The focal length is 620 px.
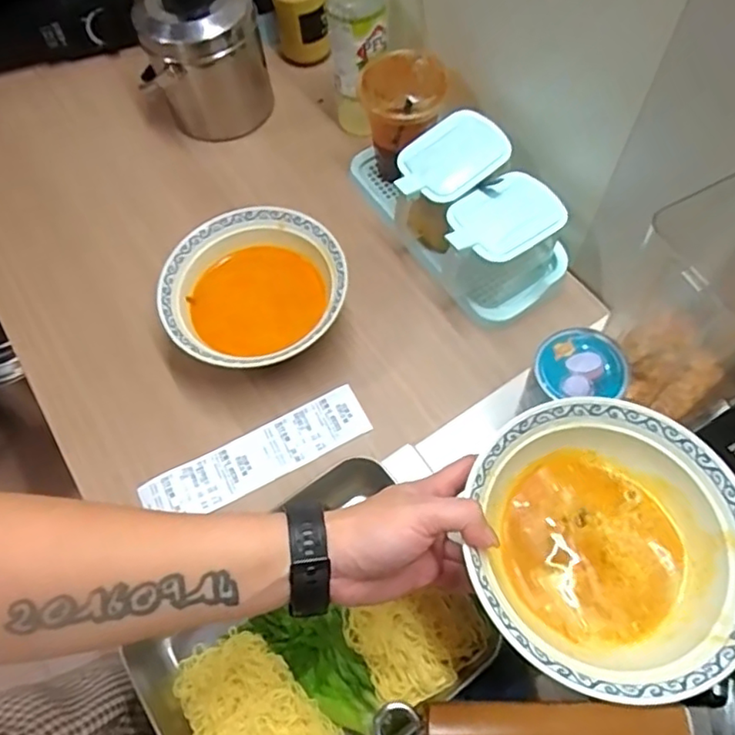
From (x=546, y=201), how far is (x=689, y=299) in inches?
6.24

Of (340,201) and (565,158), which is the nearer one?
(565,158)

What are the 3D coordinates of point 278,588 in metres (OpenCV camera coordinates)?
(-0.054, 0.134, 0.375)

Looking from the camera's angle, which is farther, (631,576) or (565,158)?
(565,158)

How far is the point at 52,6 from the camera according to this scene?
82.0 centimetres

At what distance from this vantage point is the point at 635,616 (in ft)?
1.336

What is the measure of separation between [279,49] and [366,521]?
0.761m

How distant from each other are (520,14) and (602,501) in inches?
19.73

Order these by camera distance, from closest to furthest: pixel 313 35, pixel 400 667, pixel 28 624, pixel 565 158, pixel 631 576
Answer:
1. pixel 28 624
2. pixel 631 576
3. pixel 400 667
4. pixel 565 158
5. pixel 313 35

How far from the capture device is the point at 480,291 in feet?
2.199

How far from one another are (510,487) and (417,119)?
1.329 ft

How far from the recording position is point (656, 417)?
431 millimetres

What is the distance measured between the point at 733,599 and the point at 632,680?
0.276 ft

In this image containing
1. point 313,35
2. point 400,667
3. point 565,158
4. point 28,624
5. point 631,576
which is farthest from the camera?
point 313,35

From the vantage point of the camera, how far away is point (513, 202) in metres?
0.607

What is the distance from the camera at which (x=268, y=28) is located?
87.3cm

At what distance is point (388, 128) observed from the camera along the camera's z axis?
0.674 metres

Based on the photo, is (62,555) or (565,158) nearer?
(62,555)

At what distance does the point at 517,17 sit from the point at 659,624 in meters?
0.583

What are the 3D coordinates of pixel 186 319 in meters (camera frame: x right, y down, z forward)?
(-0.183, -0.049, 0.625)

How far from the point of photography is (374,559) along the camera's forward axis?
376mm

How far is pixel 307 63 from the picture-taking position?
87.7cm

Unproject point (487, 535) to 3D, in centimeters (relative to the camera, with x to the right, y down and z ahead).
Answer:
(7.4, 10.3, 38.1)
